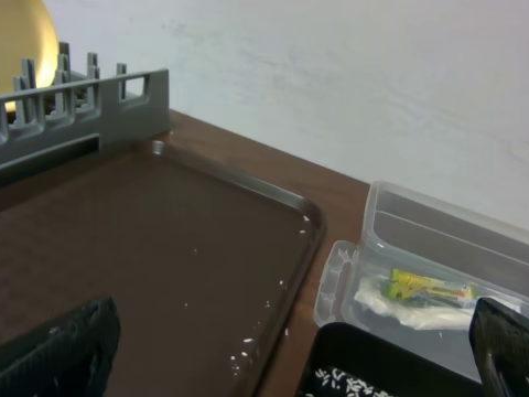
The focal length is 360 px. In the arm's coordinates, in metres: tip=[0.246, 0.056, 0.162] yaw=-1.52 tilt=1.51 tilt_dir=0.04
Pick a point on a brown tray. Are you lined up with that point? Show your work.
Brown tray: at (144, 226)
Where the gripper would land if it went straight down: below the picture
Offset right in the picture: about -0.124 m
Offset up in the picture: about 0.244 m
Picture right, in the arm's axes = (cos(yaw), sin(yaw)) = (cos(-1.52), sin(-1.52)) = (0.051, -0.999)
Picture up, in the arm's axes = (-sin(yaw), cos(yaw)) = (0.999, 0.051)
Move = offset right * picture right + offset up * picture up = -0.124 * (0.051, -0.999) + 0.244 * (0.999, 0.051) = (0.237, 0.136) m
New position = tip + move = (0.246, 0.056) + (0.237, 0.136) = (0.483, 0.192) m
Length of the move = sqrt(0.237^2 + 0.136^2) = 0.273 m
Lined up (within 0.02 m)? 0.273 >= 0.02, so no
